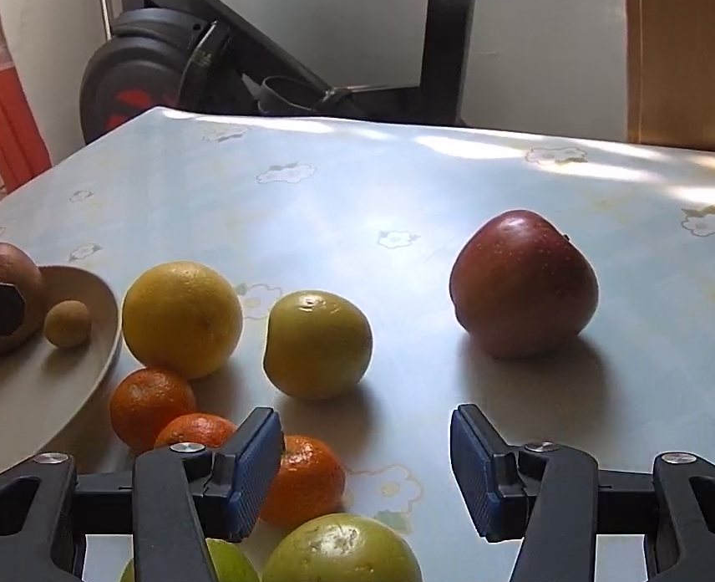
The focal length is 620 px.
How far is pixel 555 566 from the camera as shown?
0.065 metres

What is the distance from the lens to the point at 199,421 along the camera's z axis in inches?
9.00

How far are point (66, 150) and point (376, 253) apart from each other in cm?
117.6

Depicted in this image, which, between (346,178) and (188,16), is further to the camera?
(188,16)

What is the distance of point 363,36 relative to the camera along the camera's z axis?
3.847ft

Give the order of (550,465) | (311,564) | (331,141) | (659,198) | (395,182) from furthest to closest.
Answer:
(331,141) → (395,182) → (659,198) → (311,564) → (550,465)

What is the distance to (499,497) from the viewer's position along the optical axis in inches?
3.87

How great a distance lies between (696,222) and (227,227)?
0.305 meters

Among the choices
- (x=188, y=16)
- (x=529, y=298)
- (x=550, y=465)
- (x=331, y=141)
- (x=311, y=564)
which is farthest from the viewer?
(x=188, y=16)

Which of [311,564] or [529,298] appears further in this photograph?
[529,298]

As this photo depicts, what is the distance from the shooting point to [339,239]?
38.4 centimetres

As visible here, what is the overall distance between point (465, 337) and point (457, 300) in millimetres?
31

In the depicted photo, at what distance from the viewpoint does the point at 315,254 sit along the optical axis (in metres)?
0.373

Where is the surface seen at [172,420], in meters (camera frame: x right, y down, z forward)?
(-0.077, 0.054, 0.247)

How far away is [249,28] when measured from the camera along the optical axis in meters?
0.962

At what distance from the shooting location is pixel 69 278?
1.151ft

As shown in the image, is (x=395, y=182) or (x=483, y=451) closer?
(x=483, y=451)

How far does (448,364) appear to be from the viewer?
279mm

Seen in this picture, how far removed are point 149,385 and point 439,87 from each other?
2.378ft

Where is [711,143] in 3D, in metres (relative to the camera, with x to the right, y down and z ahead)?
(0.291, -0.120, 0.444)

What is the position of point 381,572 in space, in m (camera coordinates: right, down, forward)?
(0.006, 0.077, 0.159)

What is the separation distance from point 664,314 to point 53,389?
31.1cm
